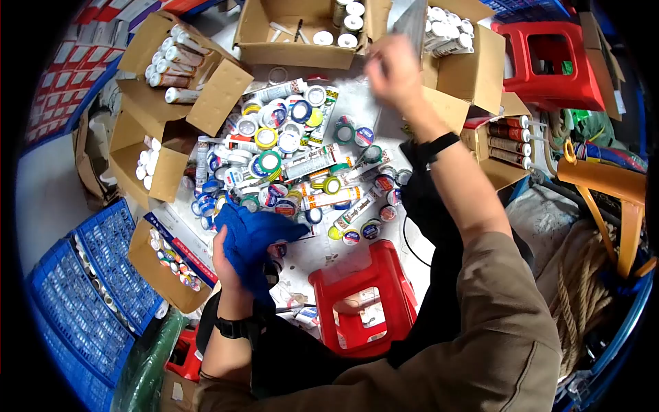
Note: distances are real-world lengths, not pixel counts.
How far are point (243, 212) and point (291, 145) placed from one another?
35.4cm

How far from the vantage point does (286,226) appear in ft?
1.150

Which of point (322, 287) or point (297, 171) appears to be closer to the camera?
point (297, 171)

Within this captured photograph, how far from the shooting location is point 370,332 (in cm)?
95.4

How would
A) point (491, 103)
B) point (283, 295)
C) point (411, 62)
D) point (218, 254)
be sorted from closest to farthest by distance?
1. point (411, 62)
2. point (218, 254)
3. point (491, 103)
4. point (283, 295)

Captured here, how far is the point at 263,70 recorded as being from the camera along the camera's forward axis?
0.567m

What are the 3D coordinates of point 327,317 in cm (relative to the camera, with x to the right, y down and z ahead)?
(-4.9, 41.0, 67.9)

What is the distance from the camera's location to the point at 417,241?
0.915 m

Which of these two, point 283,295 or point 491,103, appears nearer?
point 491,103

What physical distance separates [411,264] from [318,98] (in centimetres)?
83.5

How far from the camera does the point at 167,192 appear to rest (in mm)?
510

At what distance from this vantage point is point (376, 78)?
0.276 meters

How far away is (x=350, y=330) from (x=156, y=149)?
113.4 cm

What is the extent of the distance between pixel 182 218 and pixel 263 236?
74.0 cm

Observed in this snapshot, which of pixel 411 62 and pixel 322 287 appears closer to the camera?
pixel 411 62

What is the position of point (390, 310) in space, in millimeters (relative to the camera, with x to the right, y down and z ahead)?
(158, 343, 600)

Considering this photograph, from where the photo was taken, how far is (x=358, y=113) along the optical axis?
0.668 metres

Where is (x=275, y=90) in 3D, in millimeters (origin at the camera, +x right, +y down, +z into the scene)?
(-193, -336, 544)

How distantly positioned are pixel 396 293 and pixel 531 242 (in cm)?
54.4

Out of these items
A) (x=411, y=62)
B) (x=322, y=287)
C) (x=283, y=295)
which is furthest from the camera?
(x=283, y=295)

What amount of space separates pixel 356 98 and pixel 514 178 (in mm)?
643

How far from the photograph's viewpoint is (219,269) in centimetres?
28.1

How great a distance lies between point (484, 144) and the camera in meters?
0.734
